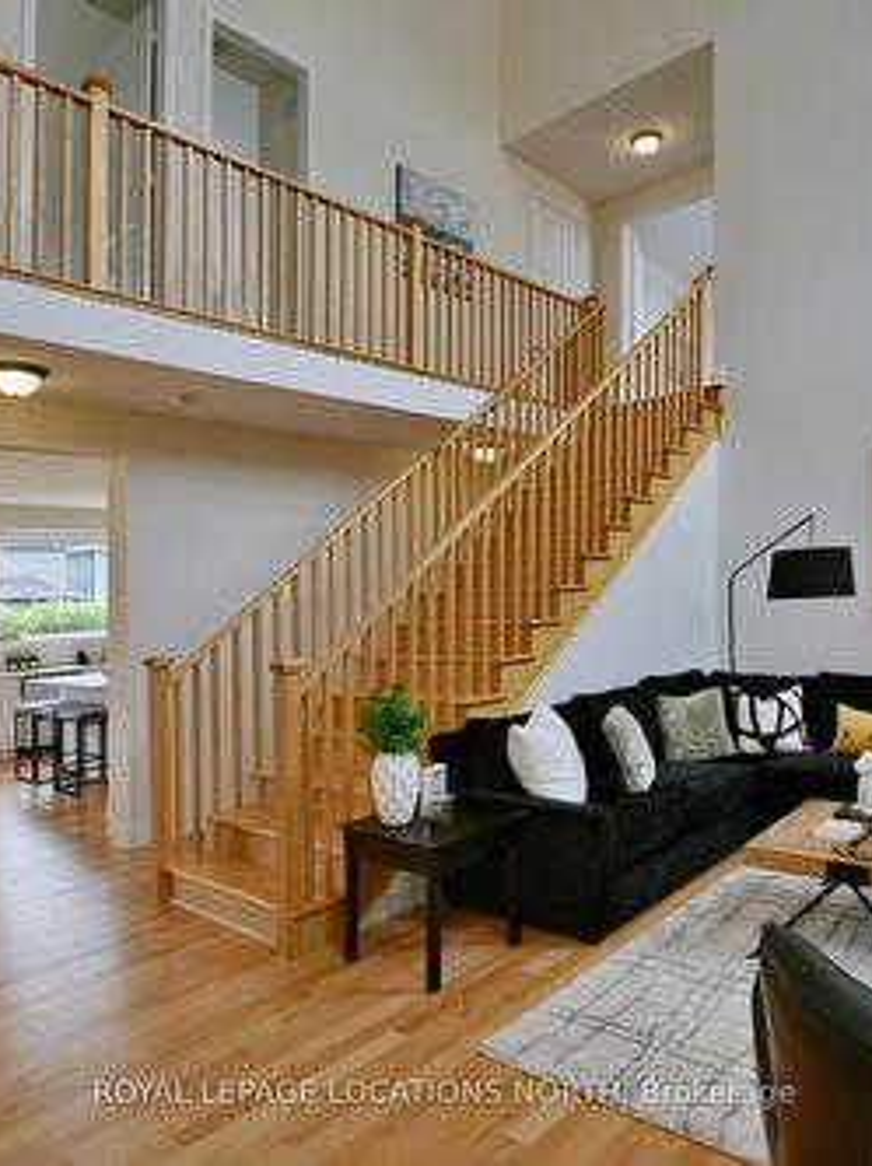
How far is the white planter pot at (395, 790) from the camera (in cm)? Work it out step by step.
Edge pixels: (394, 753), (394, 828)
Real span ≈ 28.3 cm
Apparent span = 828 - 753 = 75 px
Focal length ≈ 860 px
Distance = focal length × real span / apparent span = 860 × 28.3 / 75 = 324.5 cm
